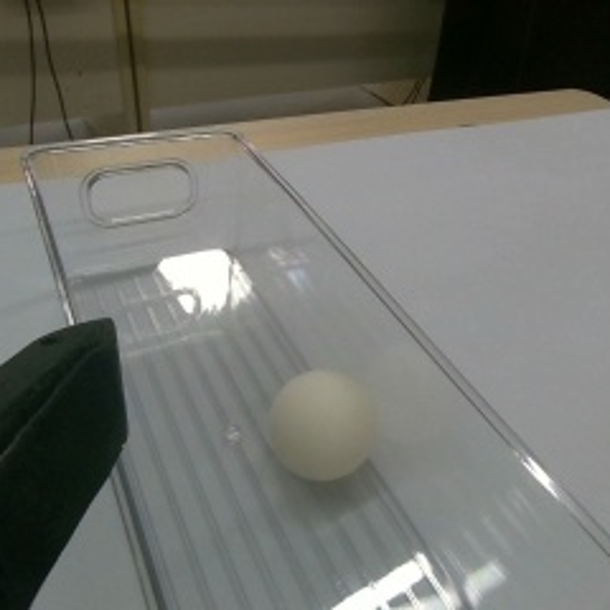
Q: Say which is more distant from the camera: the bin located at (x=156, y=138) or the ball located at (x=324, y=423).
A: the bin
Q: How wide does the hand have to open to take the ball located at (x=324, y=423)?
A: 1.5 in
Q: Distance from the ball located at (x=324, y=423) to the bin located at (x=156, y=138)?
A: 6.3 in
